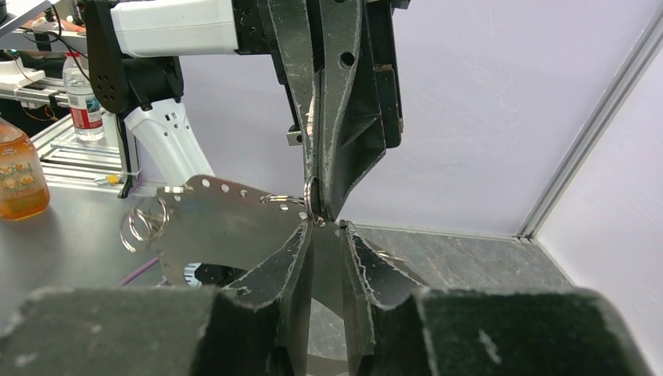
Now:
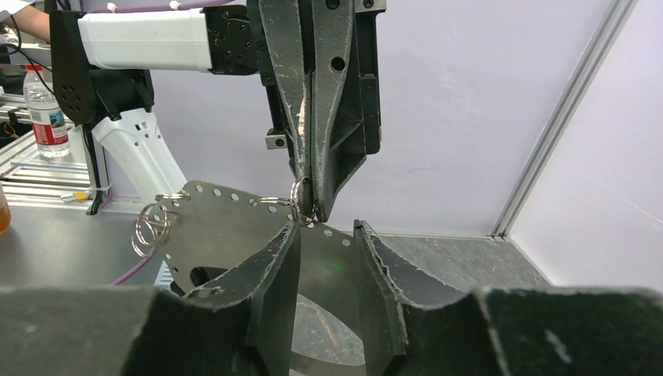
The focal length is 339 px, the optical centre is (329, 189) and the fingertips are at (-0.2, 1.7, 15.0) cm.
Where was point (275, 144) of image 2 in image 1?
[296, 140]
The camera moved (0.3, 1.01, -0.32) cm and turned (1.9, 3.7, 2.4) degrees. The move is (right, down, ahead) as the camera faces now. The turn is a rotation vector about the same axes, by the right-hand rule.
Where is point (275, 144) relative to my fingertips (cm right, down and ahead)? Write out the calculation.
In image 1: (296, 140)
Lens distortion: small
Without the rotation = (296, 140) rotated by (-1.9, -3.7, -2.4) degrees = (272, 153)
Shift in y = 153 - 144 = 9 px, too small to triangulate
Depth ~ 23.6 cm
Right of the camera = (x - centre x) * depth / focal length = (275 - 329) * 23.6 / 339 = -3.8 cm
Down from the camera = (y - centre y) * depth / focal length = (144 - 189) * 23.6 / 339 = -3.1 cm
From the fingertips = (right, down, depth) - fingertips = (-3.8, -3.1, 23.6) - (-0.2, 1.7, 15.0) = (-3.6, -4.8, 8.6) cm
Between the fingers? no
